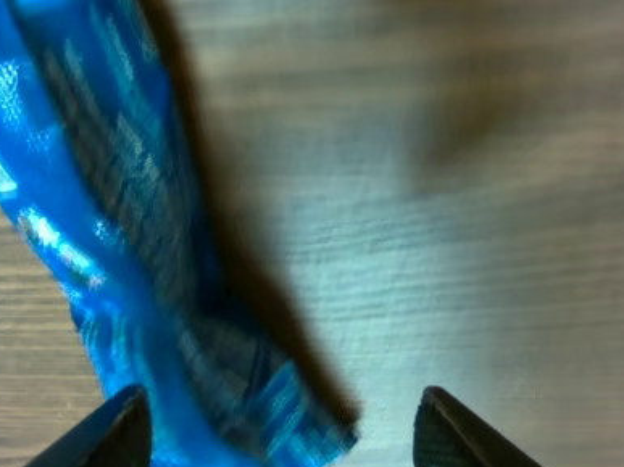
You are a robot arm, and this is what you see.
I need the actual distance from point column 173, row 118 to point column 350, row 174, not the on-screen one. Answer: Roughly 4.2 centimeters.
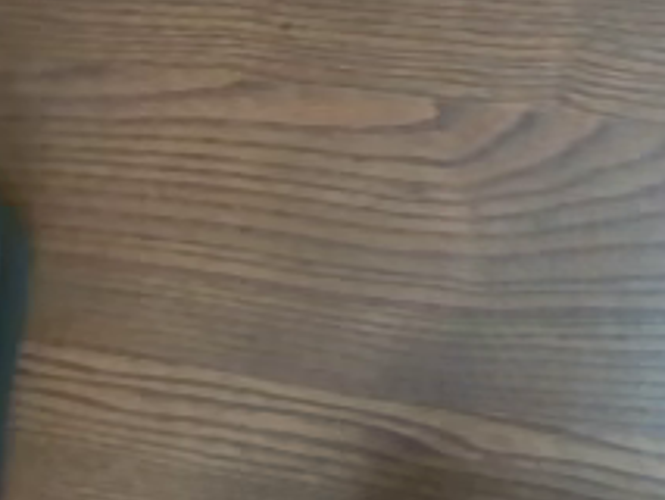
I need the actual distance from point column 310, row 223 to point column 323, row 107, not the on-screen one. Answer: Roughly 4.7 centimeters.
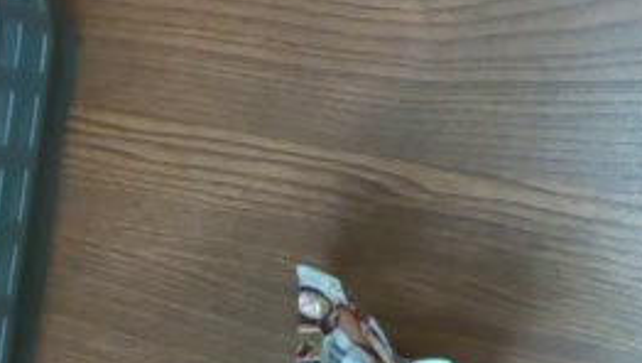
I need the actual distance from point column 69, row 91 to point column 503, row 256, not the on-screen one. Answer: Roughly 25.0 centimeters.
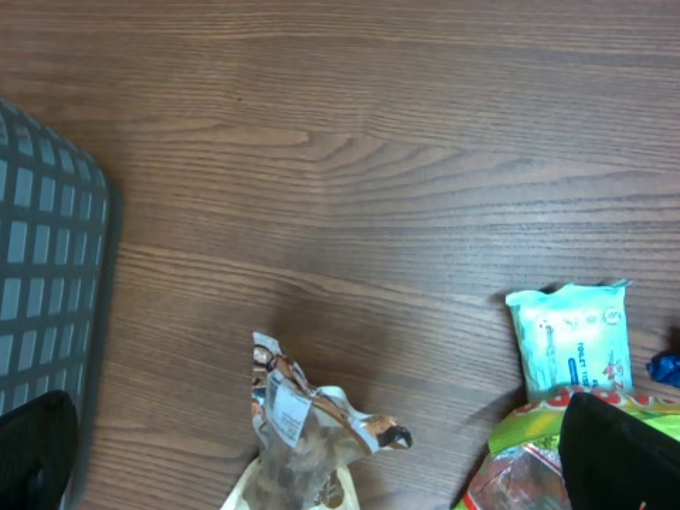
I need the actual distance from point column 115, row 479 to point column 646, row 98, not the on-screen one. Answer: Roughly 55.4 centimeters.
